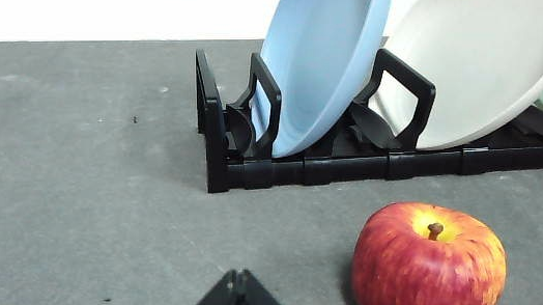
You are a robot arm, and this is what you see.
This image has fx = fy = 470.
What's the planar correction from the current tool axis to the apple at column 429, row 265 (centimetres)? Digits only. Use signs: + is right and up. (+8.9, -3.8)
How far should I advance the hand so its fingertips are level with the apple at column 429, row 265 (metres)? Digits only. 0.079
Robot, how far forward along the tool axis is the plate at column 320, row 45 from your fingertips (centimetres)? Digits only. 30.7
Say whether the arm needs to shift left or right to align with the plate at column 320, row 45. right
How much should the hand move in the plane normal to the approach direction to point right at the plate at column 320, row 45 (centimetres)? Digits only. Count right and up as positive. (+7.1, +4.7)
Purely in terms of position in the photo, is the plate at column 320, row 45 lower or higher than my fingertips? higher
